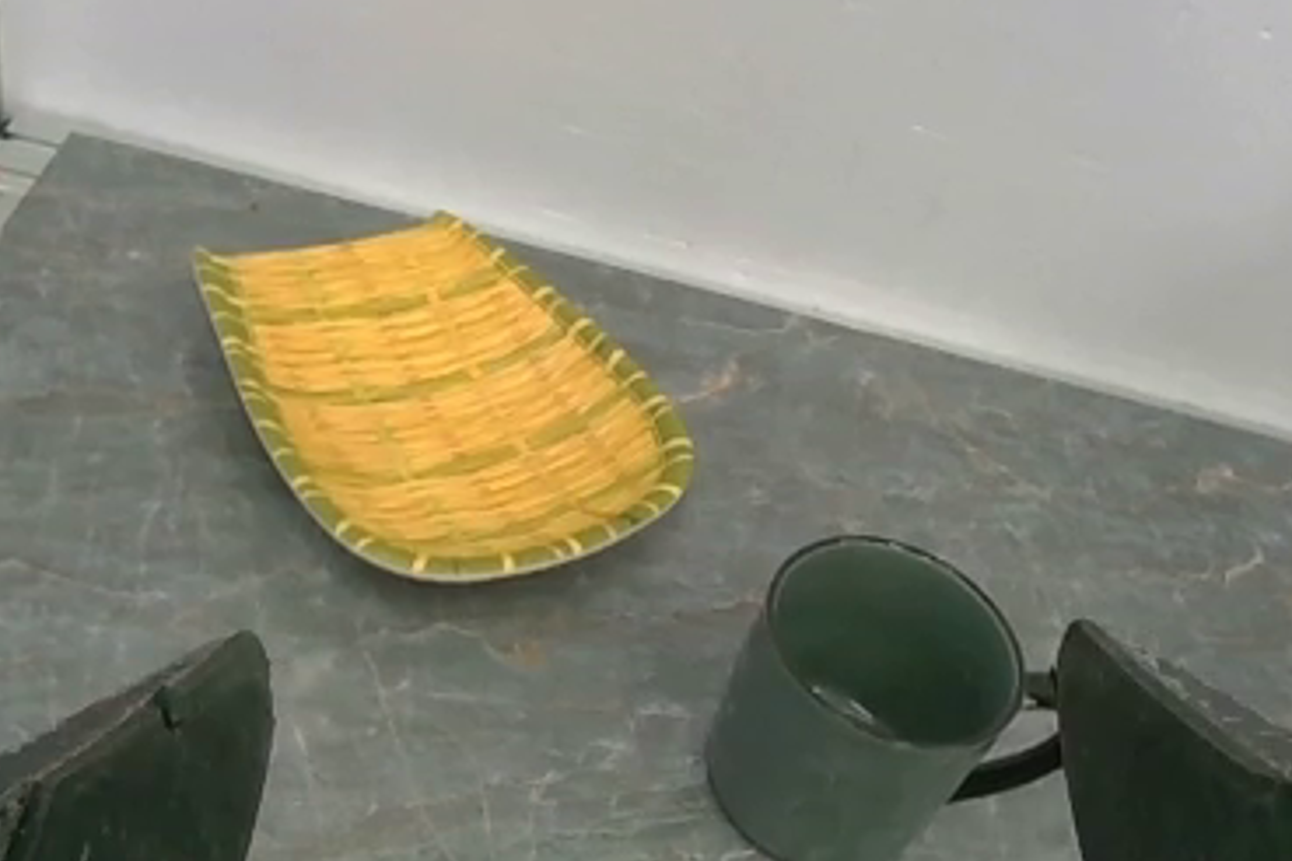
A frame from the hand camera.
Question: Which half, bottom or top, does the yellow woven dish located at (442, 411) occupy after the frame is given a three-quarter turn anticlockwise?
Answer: top

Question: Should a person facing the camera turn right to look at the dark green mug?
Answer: no

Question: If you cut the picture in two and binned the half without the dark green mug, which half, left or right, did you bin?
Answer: left

